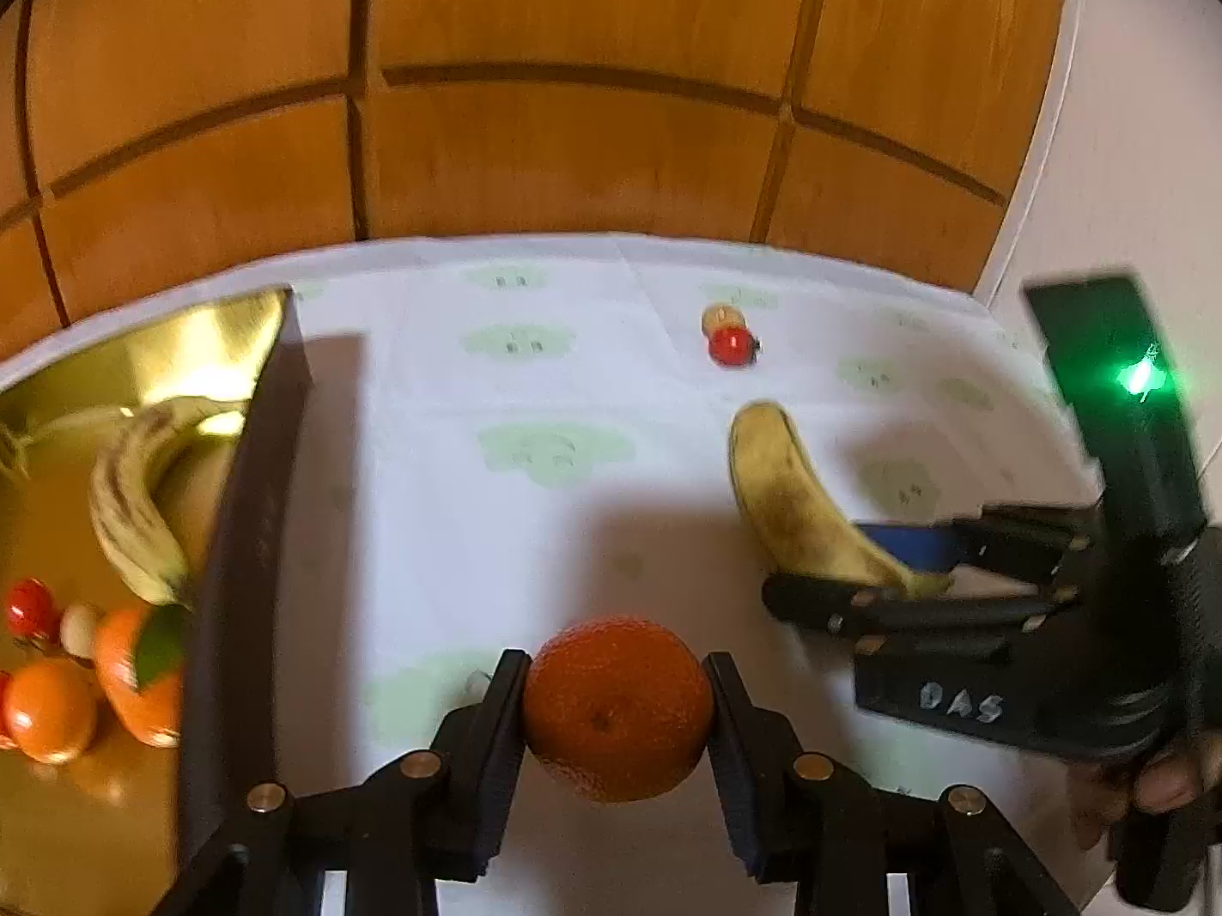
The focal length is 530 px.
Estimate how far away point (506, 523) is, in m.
0.200
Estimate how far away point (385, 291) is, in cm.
32.0
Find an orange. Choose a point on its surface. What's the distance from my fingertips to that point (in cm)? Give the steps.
Where the fingertips would meet: pixel (613, 662), depth ≈ 13.1 cm
Orange: pixel (616, 696), depth ≈ 9.2 cm
Forward = object depth − fingertip depth = 9.2 − 13.1 = -3.9 cm
Right of the fingertips ≈ 0.1 cm
Down from the fingertips ≈ -0.4 cm
Total distance = √(forward² + right² + down²) = √((-3.9)² + 0.1² + (-0.4)²) = 3.9 cm
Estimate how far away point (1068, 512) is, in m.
0.146
